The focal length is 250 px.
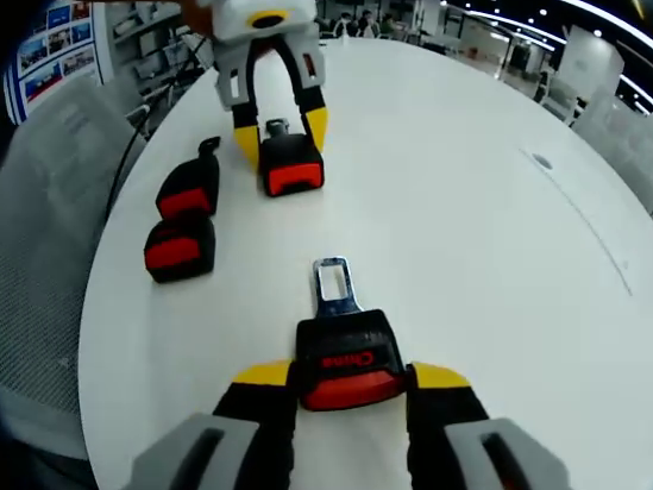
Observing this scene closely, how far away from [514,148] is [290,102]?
1.176 feet

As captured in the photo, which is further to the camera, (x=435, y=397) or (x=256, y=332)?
(x=256, y=332)

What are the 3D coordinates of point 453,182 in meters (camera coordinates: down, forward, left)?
(-0.063, 0.222, -0.125)

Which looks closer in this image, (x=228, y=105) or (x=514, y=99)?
(x=228, y=105)

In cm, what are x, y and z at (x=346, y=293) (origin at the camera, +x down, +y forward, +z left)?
(2.9, 14.9, -1.2)

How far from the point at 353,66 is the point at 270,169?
21.84 inches

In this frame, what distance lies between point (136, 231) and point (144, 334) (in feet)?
0.363

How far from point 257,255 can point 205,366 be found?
0.274 ft

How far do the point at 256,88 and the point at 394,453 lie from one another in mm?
562

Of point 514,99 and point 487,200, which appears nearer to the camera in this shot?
point 487,200

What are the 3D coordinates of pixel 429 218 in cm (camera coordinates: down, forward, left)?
(-2.2, 19.2, -8.3)

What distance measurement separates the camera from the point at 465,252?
0.170 meters

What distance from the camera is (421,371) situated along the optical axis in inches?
3.47

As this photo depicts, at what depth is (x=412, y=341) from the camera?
0.132 m

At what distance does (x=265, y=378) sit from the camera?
0.277 ft

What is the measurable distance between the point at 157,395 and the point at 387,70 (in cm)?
72.4

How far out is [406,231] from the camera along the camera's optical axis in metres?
0.183

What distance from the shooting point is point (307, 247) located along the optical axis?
0.575ft

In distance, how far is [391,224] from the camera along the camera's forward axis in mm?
187

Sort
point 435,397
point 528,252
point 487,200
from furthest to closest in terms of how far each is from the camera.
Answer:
1. point 487,200
2. point 528,252
3. point 435,397

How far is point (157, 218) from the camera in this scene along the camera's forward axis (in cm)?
20.1

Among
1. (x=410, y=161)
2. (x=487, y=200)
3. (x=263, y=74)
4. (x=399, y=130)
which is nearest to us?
(x=487, y=200)

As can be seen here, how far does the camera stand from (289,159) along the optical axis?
0.632 feet
